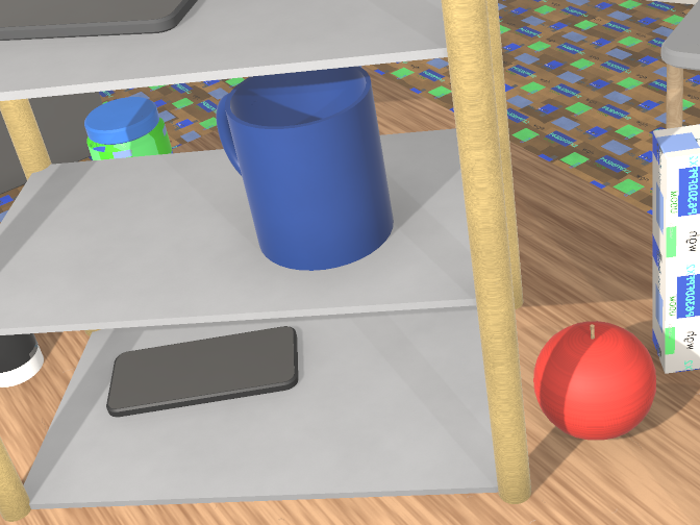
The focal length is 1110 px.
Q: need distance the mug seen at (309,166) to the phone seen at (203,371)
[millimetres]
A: 269 mm
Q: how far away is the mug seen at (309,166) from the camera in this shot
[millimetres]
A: 630 mm
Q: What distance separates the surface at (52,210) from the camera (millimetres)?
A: 782 mm
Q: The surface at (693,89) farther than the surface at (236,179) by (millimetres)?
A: 1901 mm
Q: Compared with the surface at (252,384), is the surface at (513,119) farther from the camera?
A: yes
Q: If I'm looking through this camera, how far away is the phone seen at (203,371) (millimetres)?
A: 844 mm
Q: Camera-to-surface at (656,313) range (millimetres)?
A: 779 mm
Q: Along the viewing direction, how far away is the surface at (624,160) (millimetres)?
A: 2464 mm
